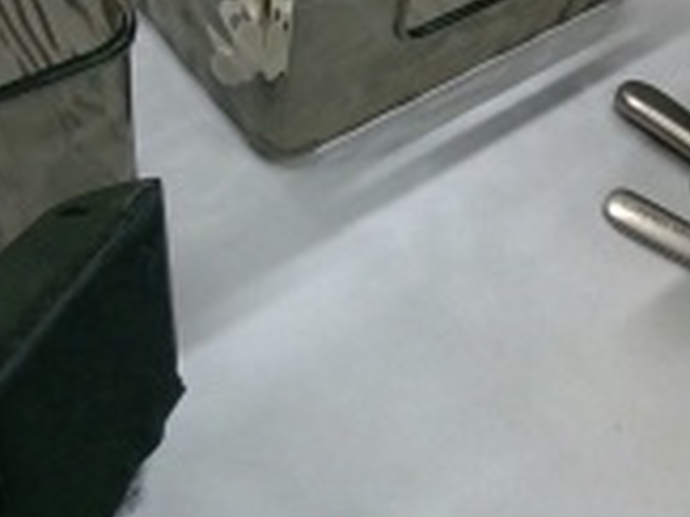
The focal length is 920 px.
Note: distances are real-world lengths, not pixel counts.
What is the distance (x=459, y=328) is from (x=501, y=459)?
3.3 cm

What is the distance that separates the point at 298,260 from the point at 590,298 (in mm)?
75

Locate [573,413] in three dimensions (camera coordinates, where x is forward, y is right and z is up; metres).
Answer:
(0.218, 0.054, -0.036)

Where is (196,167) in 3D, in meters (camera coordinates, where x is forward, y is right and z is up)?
(0.243, -0.038, 0.024)

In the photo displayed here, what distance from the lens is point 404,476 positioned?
206mm

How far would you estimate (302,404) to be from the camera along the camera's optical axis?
21.2cm

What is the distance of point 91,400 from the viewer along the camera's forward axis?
8.2cm

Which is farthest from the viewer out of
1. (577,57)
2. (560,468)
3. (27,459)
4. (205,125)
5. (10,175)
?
(577,57)

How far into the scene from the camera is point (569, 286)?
236 millimetres

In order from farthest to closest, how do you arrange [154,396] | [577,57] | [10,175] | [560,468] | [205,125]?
[577,57], [205,125], [560,468], [10,175], [154,396]

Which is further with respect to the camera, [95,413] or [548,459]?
[548,459]

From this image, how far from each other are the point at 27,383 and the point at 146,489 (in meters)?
0.135

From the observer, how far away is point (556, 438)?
0.214m

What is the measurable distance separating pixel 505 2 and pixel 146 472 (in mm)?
152

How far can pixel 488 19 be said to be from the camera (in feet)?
0.826

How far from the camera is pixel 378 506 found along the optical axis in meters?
0.202

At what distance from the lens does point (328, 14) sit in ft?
0.671

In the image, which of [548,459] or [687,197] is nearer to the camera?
[548,459]

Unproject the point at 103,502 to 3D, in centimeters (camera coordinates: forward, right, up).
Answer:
(8.6, -2.1, -2.1)

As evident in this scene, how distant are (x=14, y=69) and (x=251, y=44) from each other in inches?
2.76

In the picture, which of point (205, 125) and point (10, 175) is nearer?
point (10, 175)

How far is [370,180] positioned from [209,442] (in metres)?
0.081

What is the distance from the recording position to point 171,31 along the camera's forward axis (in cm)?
25.5
